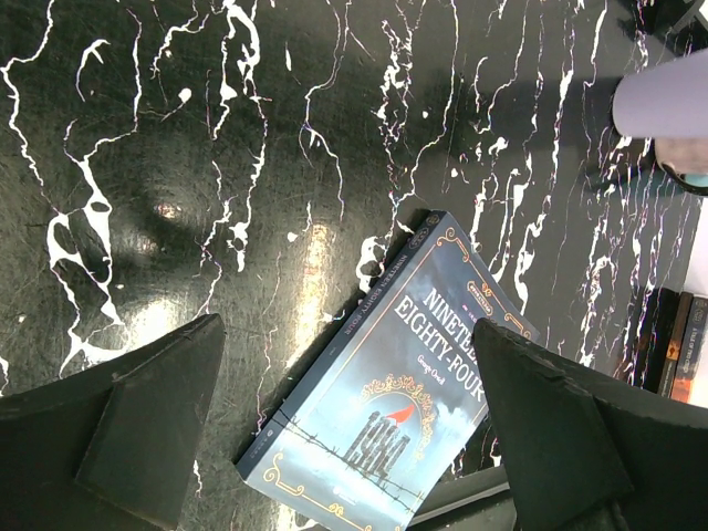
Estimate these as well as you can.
Query: How much distance lies between the point at <373, 187> and the point at <272, 120>, point to point in centimeters? Leave out the unit.
Result: 7.7
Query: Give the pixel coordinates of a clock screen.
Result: clock screen not found
Query: What depth does the camera see the point at <196, 475> at in centimeters? Leave out the unit.
Result: 23.9
Query: The point at <38, 134> is it farther from camera than the lilac cup?
Result: no
Query: Does this frame include the book?
Result: yes
